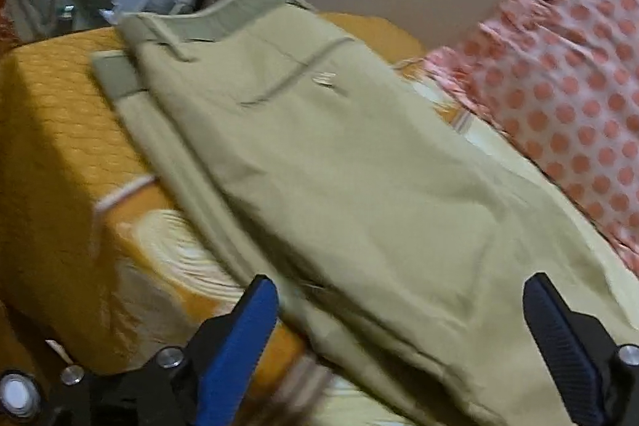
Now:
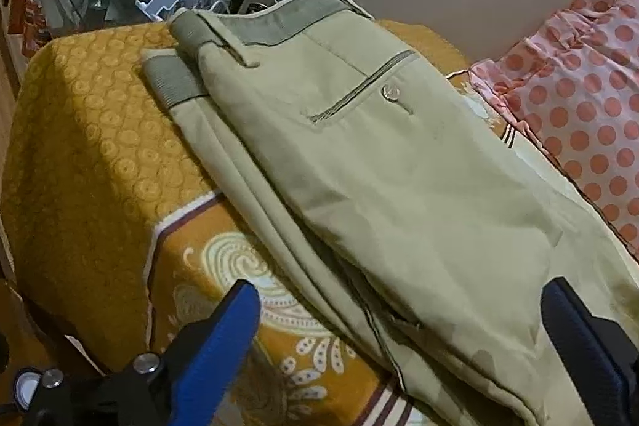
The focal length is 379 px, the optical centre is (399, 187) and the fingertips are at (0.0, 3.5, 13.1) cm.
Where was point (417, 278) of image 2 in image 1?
[333, 246]
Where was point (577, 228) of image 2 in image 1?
[529, 204]
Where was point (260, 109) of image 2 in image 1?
[188, 97]
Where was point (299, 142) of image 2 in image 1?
[224, 124]
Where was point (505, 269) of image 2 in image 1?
[438, 241]
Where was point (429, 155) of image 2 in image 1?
[360, 134]
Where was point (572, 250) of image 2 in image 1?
[523, 226]
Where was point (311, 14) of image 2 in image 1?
[252, 10]
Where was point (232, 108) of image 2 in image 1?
[166, 98]
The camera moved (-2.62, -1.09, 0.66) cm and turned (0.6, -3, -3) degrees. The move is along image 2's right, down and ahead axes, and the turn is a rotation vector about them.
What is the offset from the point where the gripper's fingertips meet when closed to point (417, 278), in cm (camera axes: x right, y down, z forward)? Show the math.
In image 1: (333, 246)
Lens distortion: small
With the camera's turn undone = (333, 246) rotated by (-0.6, 3, 3) degrees = (350, 247)
Disparity in x = 350 - 417 = -67 px
Pixels from centre = 350 - 399 = -49 px
Depth = (focal length * move right - pixels from centre * move ahead) / disparity = (379 * (-2.62) - (-49) * 0.66) / (-67) = (-992.98 - (-32.34)) / (-67) = -960.64 / (-67) = 14.3 cm
Right of the camera = (x - centre x) * depth / focal length = (417 - 399) * 14.3 / 379 = 0.7 cm
Down from the camera = (y - centre y) * depth / focal length = (278 - 187) * 14.3 / 379 = 3.4 cm
Offset = (right, down, depth) - fingertips = (0.7, 3.4, 14.3) - (0.0, 3.5, 13.1) = (0.7, -0.1, 1.2) cm
If I closed now, would that point be between the fingertips? maybe
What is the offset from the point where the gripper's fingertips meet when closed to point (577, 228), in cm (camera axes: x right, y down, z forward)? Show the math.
In image 1: (529, 204)
Lens distortion: too large to triangulate
Depth ~ 30.8 cm
Right of the camera ~ 15.7 cm
Down from the camera ~ 3.6 cm
Offset = (right, down, depth) - fingertips = (15.7, 3.6, 30.8) - (0.0, 3.5, 13.1) = (15.7, 0.1, 17.7) cm
If I closed now, would that point be between the fingertips? no
